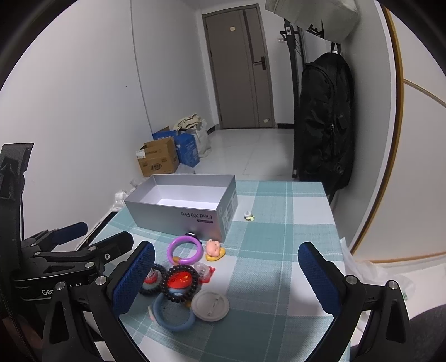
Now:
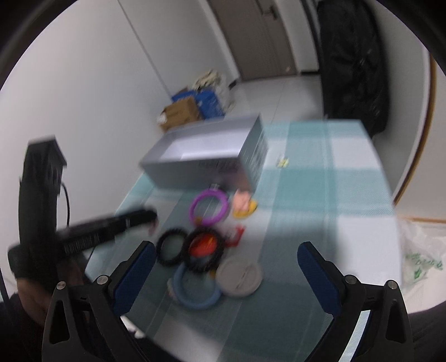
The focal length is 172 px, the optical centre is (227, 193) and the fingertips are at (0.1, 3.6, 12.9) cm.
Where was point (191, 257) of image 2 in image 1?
[169, 289]
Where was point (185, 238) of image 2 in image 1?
[163, 273]
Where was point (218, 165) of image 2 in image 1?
[198, 216]
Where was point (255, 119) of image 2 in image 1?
[231, 179]
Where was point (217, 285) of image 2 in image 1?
[191, 312]
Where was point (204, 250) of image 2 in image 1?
[180, 284]
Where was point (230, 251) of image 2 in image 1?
[202, 286]
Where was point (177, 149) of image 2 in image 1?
[158, 193]
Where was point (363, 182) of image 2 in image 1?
[316, 235]
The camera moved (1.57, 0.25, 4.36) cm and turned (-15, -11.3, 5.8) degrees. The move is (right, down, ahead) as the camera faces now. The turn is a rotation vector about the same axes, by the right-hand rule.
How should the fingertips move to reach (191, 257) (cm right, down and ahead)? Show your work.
Match in image 1: (169, 289)
Lens distortion: too large to triangulate
Depth by eye ≈ 17.2 cm
Right of the camera ≈ -3.8 cm
Down from the camera ≈ 6.8 cm
From the fingertips = (right, down, depth) - fingertips = (-3.8, 6.8, 17.2) - (0.1, 3.6, 12.9) = (-3.9, 3.2, 4.3) cm
Would the fingertips close on that exact spot? no
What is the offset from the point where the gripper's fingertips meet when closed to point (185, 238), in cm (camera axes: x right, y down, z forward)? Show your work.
Match in image 1: (163, 273)
Lens distortion: too large to triangulate
Depth by eye ≈ 18.6 cm
Right of the camera ≈ -4.8 cm
Down from the camera ≈ 5.2 cm
From the fingertips = (right, down, depth) - fingertips = (-4.8, 5.2, 18.6) - (0.1, 3.6, 12.9) = (-4.9, 1.6, 5.7) cm
Would the fingertips close on that exact spot? no
